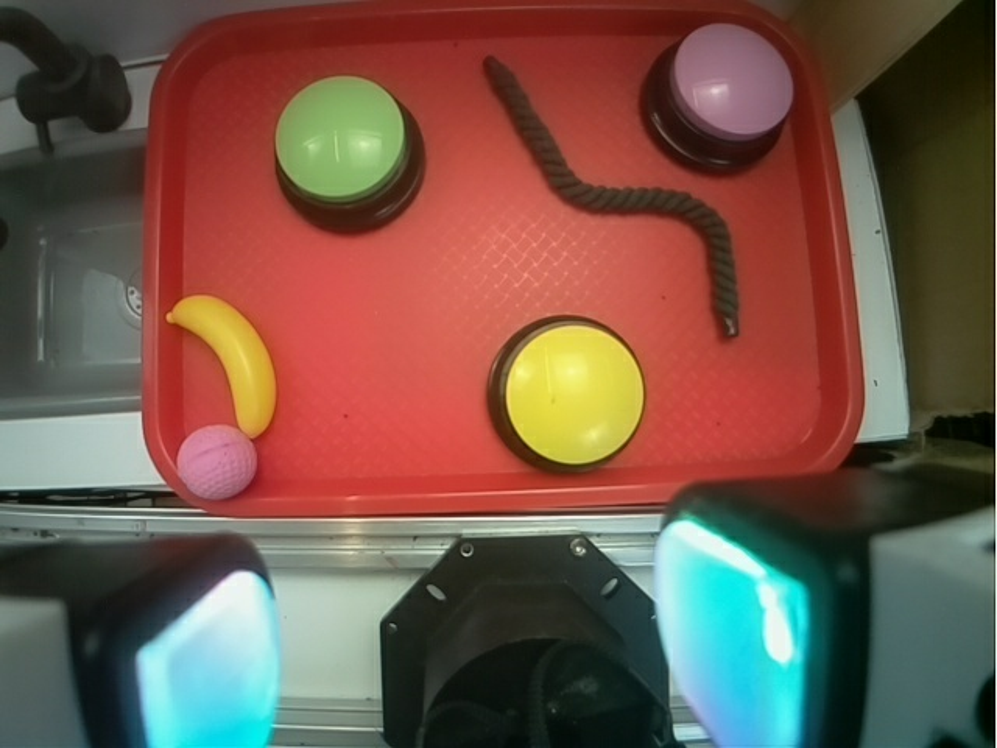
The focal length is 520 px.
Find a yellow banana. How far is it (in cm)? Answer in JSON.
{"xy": [234, 359], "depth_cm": 28.4}
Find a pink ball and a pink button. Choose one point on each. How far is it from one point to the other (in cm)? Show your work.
Pink ball: pixel (218, 462), depth ≈ 27.1 cm
Pink button: pixel (720, 91), depth ≈ 27.5 cm
Gap across the image ≈ 34.2 cm
Depth gap = 27.5 - 27.1 = 0.4 cm
Straight-line distance = sqrt(gap across the image^2 + depth gap^2) = sqrt(34.2^2 + 0.4^2) = 34.2 cm
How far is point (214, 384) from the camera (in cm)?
29.8
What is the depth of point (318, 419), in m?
0.29
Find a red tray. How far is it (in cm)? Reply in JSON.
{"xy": [468, 468], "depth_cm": 29.4}
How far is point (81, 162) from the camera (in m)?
0.31
